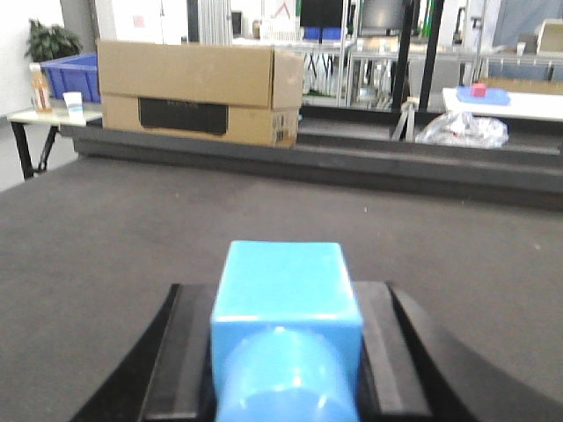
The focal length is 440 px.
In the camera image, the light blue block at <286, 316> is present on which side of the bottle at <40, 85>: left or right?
Right.

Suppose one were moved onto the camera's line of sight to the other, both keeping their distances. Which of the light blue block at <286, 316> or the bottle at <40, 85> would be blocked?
The bottle.

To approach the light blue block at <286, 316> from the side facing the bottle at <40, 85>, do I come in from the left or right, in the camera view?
Left.

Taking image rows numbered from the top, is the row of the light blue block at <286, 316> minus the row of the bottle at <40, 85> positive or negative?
Positive.

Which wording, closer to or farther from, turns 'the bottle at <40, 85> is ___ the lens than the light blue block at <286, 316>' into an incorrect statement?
Closer to.

